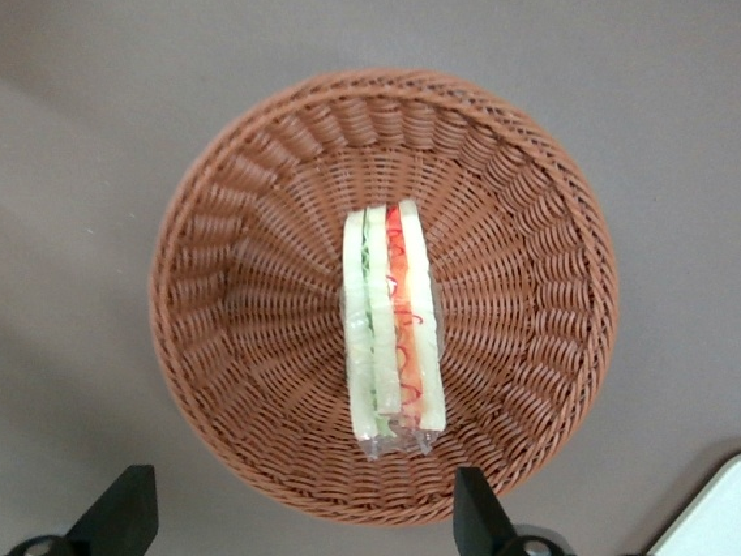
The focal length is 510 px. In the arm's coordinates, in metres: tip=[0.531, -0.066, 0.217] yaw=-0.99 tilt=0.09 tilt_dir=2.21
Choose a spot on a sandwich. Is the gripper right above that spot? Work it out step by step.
Sandwich: pixel (394, 326)
Spot straight below the gripper: (353, 332)
Offset right in the image ~ 0.029 m
Offset up in the image ~ 0.024 m
Image right, in the arm's axes = (cos(yaw), sin(yaw)) = (cos(-0.99), sin(-0.99)) = (0.549, -0.836)
Image up, in the arm's axes = (-sin(yaw), cos(yaw)) = (0.836, 0.549)
Move = offset right * image right + offset up * image up = 0.029 * (0.549, -0.836) + 0.024 * (0.836, 0.549) = (0.036, -0.011) m
New position = tip + move = (0.531, -0.066) + (0.036, -0.011) = (0.567, -0.077) m
Length of the move = sqrt(0.036**2 + (-0.011)**2) = 0.038 m
Lined up (within 0.02 m)? 0.038 >= 0.02, so no
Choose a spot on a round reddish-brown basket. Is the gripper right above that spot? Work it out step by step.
Round reddish-brown basket: pixel (252, 319)
Spot straight below the gripper: (353, 332)
Offset right in the image ~ -0.072 m
Offset up in the image ~ 0.012 m
Image right, in the arm's axes = (cos(yaw), sin(yaw)) = (cos(-0.99), sin(-0.99)) = (0.549, -0.836)
Image up, in the arm's axes = (-sin(yaw), cos(yaw)) = (0.836, 0.549)
Move = offset right * image right + offset up * image up = -0.072 * (0.549, -0.836) + 0.012 * (0.836, 0.549) = (-0.029, 0.067) m
New position = tip + move = (0.531, -0.066) + (-0.029, 0.067) = (0.502, 0.001) m
Length of the move = sqrt((-0.029)**2 + 0.067**2) = 0.073 m
Lined up (within 0.02 m)? 0.073 >= 0.02, so no
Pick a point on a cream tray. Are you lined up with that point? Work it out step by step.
Cream tray: pixel (724, 513)
Spot straight below the gripper: (353, 332)
Offset right in the image ~ 0.279 m
Offset up in the image ~ -0.135 m
Image right, in the arm's axes = (cos(yaw), sin(yaw)) = (cos(-0.99), sin(-0.99)) = (0.549, -0.836)
Image up, in the arm's axes = (-sin(yaw), cos(yaw)) = (0.836, 0.549)
Move = offset right * image right + offset up * image up = 0.279 * (0.549, -0.836) + (-0.135) * (0.836, 0.549) = (0.040, -0.307) m
New position = tip + move = (0.531, -0.066) + (0.040, -0.307) = (0.571, -0.373) m
Length of the move = sqrt(0.040**2 + (-0.307)**2) = 0.310 m
Lined up (within 0.02 m)? 0.310 >= 0.02, so no
